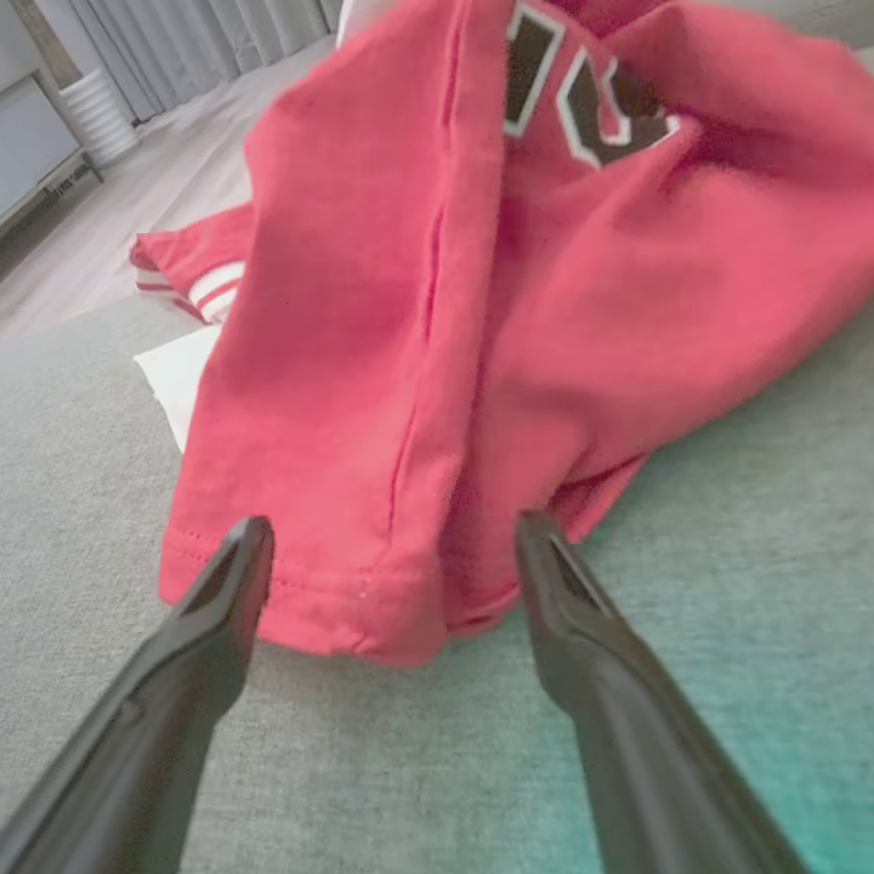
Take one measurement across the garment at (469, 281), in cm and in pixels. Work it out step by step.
Actual span ~ 11.4 cm
Edge pixels: (298, 81), (635, 474)
Span in the image = sqrt((635 - 298)**2 + (474 - 81)**2) = 518 px
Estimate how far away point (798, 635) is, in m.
0.100
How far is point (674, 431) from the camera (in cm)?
11.7
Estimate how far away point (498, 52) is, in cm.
12.9
